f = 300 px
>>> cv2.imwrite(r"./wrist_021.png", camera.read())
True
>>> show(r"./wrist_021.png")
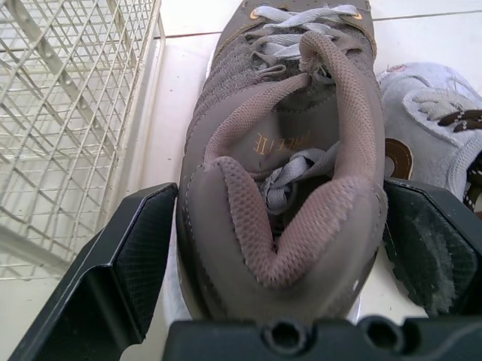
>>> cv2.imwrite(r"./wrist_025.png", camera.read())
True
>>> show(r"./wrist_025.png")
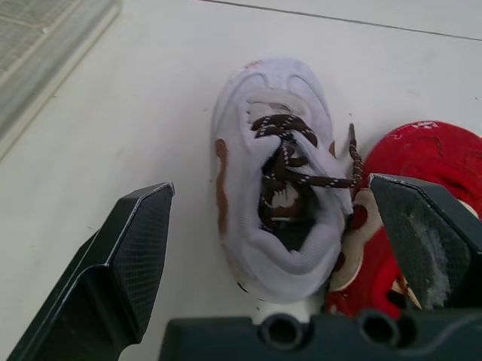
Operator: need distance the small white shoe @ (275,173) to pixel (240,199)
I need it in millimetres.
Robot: 18 mm.
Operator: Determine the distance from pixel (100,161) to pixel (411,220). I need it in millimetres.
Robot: 176 mm.
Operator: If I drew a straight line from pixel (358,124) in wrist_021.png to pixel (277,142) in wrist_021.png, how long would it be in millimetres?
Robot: 28 mm.
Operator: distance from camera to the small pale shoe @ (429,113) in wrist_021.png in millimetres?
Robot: 135 mm.
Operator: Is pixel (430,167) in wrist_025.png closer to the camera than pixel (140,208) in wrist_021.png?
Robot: No.
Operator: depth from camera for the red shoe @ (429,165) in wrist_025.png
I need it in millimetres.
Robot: 153 mm.
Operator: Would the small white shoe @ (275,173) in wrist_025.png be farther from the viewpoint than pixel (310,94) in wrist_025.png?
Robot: No.
